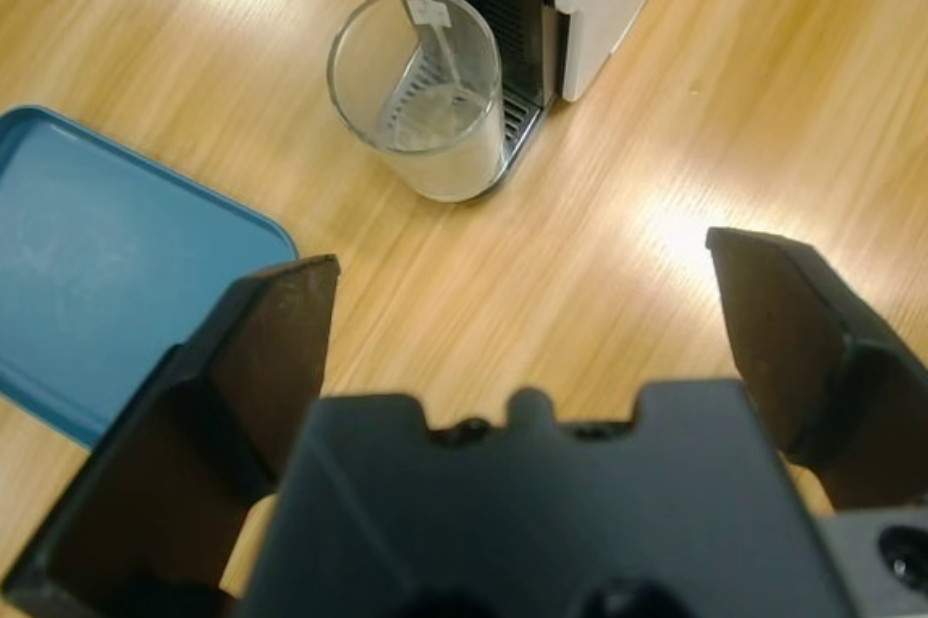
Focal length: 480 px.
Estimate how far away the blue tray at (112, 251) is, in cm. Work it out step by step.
Physical size: about 17.4 cm
Edges: (32, 411), (156, 164)
Size in the image = sqrt((156 - 32)^2 + (411 - 164)^2) = 276 px
Depth = focal length * physical size / size in the image = 480 * 17.4 / 276 = 30.3 cm
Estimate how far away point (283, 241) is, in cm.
30.0
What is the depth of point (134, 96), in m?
0.316
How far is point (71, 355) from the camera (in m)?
0.300
